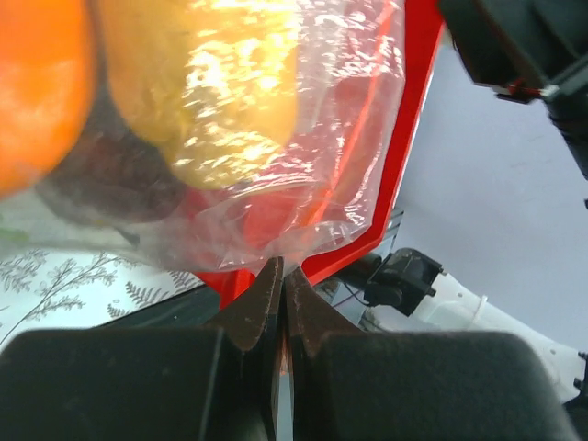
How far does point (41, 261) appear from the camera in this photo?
20.5cm

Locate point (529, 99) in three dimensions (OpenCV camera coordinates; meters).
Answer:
(0.185, -0.095, 0.271)

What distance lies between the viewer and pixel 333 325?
80mm

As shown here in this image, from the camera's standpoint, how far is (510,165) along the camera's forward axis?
26.31 inches

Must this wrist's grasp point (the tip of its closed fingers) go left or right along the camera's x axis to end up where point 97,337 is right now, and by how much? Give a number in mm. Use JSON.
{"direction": "left", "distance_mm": 16}

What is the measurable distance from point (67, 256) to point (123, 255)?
0.033m

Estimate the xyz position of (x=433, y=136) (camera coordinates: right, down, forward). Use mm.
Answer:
(299, -179, 733)

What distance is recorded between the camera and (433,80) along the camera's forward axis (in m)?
0.709

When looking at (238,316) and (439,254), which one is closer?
(238,316)

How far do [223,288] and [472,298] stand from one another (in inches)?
14.56

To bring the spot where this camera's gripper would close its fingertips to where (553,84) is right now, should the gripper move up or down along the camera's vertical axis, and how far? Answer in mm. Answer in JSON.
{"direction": "up", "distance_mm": 111}

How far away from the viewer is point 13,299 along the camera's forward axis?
0.656 feet

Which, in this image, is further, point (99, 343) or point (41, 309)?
point (41, 309)

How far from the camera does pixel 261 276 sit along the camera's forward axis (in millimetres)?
119

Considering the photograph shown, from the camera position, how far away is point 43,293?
21.3cm

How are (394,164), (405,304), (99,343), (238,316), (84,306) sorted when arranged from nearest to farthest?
1. (99,343)
2. (238,316)
3. (84,306)
4. (394,164)
5. (405,304)

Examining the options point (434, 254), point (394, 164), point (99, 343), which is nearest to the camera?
point (99, 343)

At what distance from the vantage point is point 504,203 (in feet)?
2.252

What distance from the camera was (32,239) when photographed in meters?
0.193

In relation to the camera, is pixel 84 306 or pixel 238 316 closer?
pixel 238 316

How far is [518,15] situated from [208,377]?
29.2 centimetres

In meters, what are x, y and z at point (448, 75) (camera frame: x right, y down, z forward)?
(0.314, -0.287, 0.692)

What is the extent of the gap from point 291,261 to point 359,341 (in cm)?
10.2

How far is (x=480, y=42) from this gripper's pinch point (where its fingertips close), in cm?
28.0

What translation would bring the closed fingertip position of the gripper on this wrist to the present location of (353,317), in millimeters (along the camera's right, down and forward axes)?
(147, 186, 639)

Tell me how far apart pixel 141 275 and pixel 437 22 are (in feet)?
1.280
